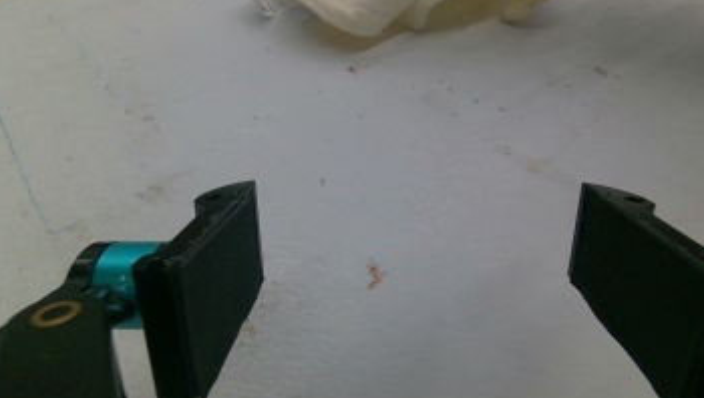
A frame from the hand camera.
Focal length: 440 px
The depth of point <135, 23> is 12.0 in.
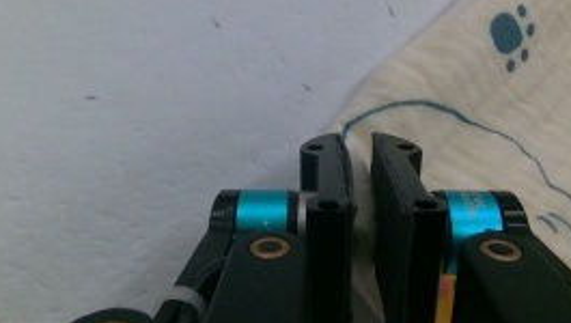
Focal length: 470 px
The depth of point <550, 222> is 3.8 in.
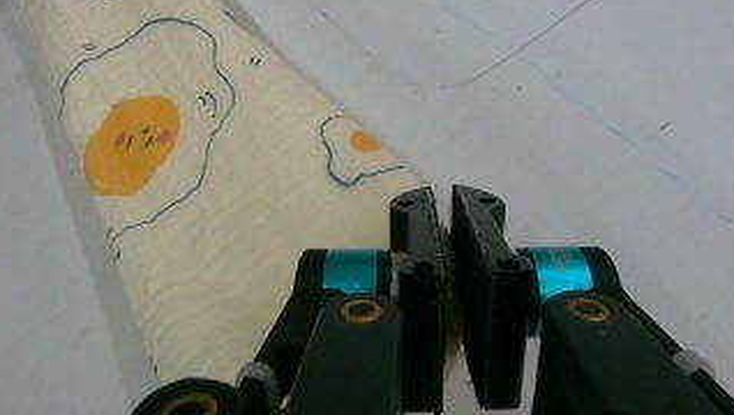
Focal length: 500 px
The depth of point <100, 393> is 6.1 in.
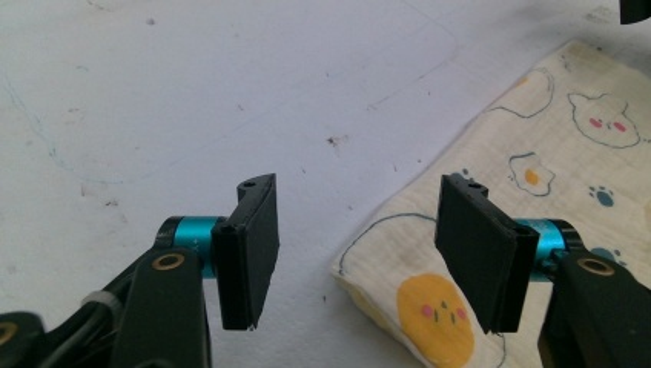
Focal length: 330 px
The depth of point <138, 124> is 7.0 in.
